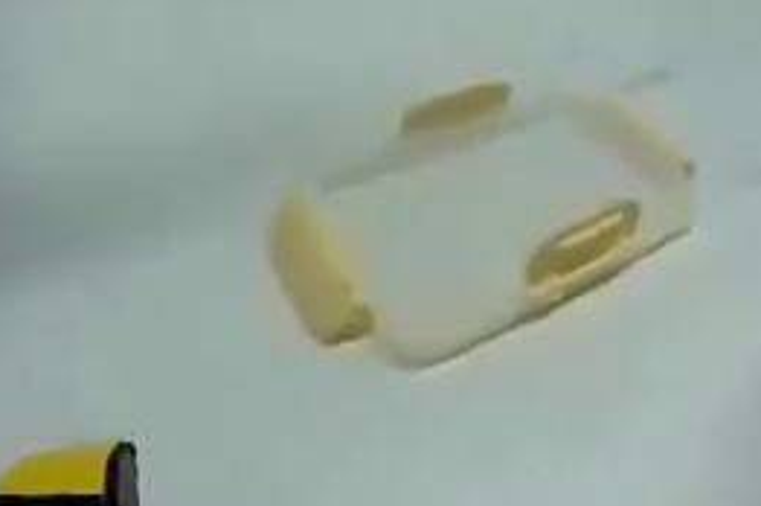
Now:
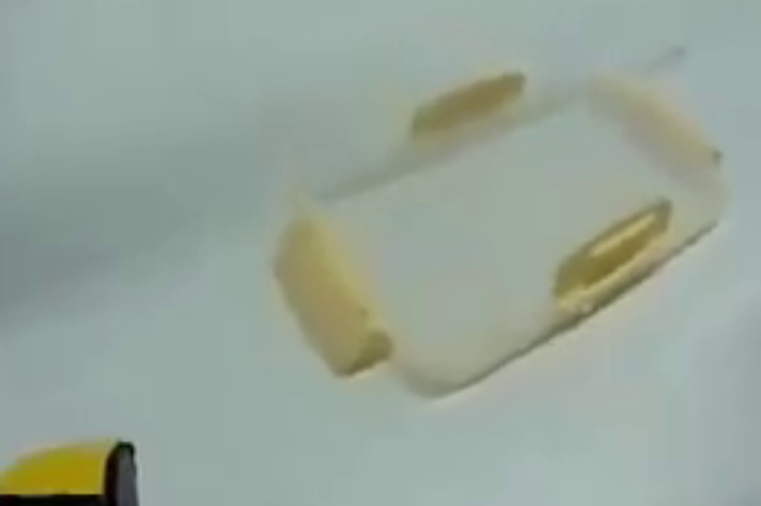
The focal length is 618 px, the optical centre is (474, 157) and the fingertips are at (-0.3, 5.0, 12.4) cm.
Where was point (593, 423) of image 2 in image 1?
[561, 402]
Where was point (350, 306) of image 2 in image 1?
[334, 283]
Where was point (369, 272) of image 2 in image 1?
[359, 257]
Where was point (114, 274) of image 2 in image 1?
[114, 251]
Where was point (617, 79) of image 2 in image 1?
[602, 95]
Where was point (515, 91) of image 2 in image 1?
[502, 100]
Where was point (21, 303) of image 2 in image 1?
[23, 273]
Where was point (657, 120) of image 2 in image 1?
[636, 133]
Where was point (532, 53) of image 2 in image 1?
[523, 69]
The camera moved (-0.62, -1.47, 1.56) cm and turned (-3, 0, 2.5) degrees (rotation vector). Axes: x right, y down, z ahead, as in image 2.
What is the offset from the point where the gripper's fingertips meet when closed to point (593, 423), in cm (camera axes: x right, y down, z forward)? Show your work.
Same point in image 1: (561, 402)
Lens distortion: large, but it has little effect on this depth
With the camera's turn undone = (561, 402) rotated by (3, 0, -2.5) degrees = (569, 361)
Shift in y = 361 - 423 = -62 px
Pixels from centre = 361 - 157 = 204 px
Depth = (focal length * move down - pixels from centre * move ahead) / shift = (618 * (-1.47) - 204 * 1.56) / (-62) = (-908.46 - 318.24) / (-62) = -1226.7 / (-62) = 19.8 cm
Right of the camera: about 4.2 cm
Down from the camera: about 9.2 cm
Offset = (right, down, depth) - fingertips = (4.2, 9.2, 19.8) - (-0.3, 5.0, 12.4) = (4.5, 4.2, 7.4) cm
Between the fingers? no
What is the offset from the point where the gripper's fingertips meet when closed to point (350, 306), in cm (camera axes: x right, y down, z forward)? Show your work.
Same point in image 1: (334, 283)
Lens distortion: small
With the camera's turn undone = (334, 283) rotated by (3, 0, -2.5) degrees = (340, 256)
Shift in y = 256 - 306 = -50 px
Pixels from centre = 256 - 157 = 99 px
Depth = (focal length * move down - pixels from centre * move ahead) / shift = (618 * (-1.47) - 99 * 1.56) / (-50) = (-908.46 - 154.44) / (-50) = -1062.9 / (-50) = 21.3 cm
Right of the camera: about -4.4 cm
Down from the camera: about 5.3 cm
Offset = (right, down, depth) - fingertips = (-4.4, 5.3, 21.3) - (-0.3, 5.0, 12.4) = (-4.1, 0.3, 8.9) cm
Between the fingers? no
